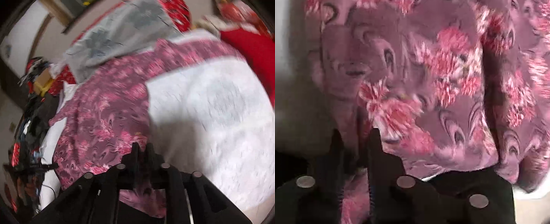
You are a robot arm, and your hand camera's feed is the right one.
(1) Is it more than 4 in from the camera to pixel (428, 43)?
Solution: Yes
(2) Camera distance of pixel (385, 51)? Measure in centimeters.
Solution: 11.2 cm
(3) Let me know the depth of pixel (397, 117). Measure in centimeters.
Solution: 12.3 cm
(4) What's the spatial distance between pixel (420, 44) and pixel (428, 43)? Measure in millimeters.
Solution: 5 mm
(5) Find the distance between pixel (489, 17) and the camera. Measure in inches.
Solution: 6.1 in
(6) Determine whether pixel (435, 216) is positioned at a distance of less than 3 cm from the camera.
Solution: No
